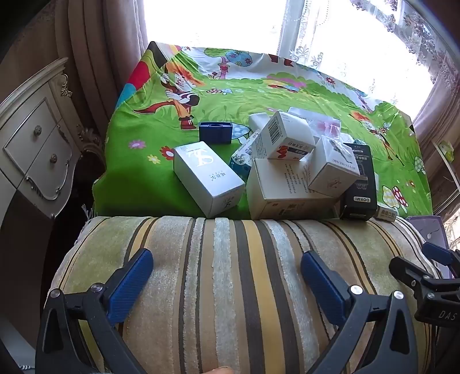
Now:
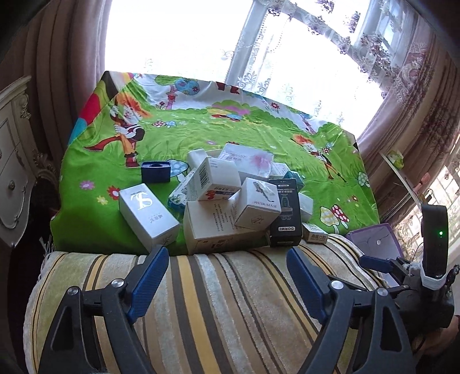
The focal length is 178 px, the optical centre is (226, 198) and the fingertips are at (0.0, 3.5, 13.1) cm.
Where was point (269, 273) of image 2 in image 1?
[343, 245]
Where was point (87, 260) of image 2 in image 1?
[133, 222]
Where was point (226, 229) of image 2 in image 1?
[299, 192]
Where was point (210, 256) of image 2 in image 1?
[279, 221]
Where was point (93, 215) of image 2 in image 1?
[143, 176]
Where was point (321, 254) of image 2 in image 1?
[390, 232]
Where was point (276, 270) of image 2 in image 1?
[350, 243]
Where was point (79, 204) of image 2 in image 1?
[127, 164]
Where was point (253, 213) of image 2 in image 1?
[332, 173]
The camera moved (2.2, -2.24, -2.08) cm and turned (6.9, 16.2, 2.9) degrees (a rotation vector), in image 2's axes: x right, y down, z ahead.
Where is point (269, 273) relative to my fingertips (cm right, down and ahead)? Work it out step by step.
In image 1: (343, 245)
Lens distortion: too large to triangulate
Estimated depth ≈ 15.8 cm
Right of the camera ≈ 4.1 cm
Down from the camera ≈ 7.2 cm
Offset = (right, down, depth) - fingertips = (4.1, 7.2, 15.8) - (0.0, 3.5, 13.1) = (4.1, 3.7, 2.7) cm
Would closing now pinch that exact spot? no
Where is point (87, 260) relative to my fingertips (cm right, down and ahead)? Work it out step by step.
In image 1: (133, 222)
Lens distortion: too large to triangulate
Estimated depth ≈ 13.0 cm
Right of the camera ≈ -14.0 cm
Down from the camera ≈ 6.2 cm
Offset = (right, down, depth) - fingertips = (-14.0, 6.2, 13.0) - (0.0, 3.5, 13.1) = (-14.0, 2.7, -0.1) cm
Would closing now pinch that exact spot? no
